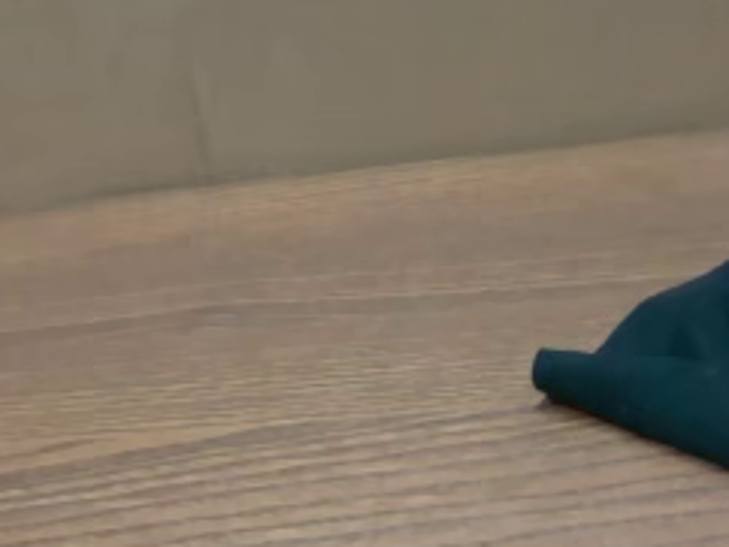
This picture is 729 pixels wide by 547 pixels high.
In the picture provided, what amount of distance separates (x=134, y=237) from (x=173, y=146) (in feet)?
0.26

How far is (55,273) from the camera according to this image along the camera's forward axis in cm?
55.5

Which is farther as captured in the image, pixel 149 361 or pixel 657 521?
pixel 149 361

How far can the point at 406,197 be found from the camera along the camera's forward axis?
1.945 ft

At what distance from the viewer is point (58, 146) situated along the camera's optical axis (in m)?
0.62

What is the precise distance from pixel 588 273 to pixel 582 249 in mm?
25

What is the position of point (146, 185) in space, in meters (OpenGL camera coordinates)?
(-0.146, 0.059, -0.644)

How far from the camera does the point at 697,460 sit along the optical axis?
14.64 inches

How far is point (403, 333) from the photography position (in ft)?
1.53

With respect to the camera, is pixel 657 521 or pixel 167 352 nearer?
pixel 657 521

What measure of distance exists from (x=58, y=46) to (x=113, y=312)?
189 millimetres

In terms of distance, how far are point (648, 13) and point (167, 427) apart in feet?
1.25

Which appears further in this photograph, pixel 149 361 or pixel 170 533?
pixel 149 361

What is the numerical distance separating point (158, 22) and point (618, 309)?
1.047 ft

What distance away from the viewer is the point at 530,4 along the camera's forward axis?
59.1 cm

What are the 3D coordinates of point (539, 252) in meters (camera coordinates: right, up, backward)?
(0.089, 0.012, -0.517)

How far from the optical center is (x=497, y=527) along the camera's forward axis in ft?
1.16

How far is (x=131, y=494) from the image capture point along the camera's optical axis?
38.5 cm

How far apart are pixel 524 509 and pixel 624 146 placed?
1.057ft

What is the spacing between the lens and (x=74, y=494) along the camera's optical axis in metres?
0.39

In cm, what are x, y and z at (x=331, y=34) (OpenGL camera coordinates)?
(-2.1, 14.7, -59.5)
